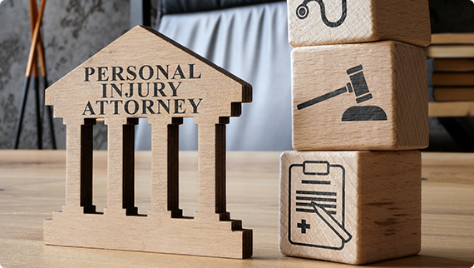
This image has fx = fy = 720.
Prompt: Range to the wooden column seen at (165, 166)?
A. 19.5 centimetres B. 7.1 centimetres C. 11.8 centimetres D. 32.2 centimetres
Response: D

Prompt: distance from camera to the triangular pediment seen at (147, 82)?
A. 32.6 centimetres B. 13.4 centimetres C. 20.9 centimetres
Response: A

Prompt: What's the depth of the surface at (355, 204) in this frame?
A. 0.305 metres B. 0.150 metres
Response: A

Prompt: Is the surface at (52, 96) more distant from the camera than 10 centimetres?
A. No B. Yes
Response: B

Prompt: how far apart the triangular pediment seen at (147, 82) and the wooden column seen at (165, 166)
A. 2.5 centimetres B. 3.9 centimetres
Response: B

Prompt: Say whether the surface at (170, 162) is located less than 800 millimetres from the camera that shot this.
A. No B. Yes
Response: B

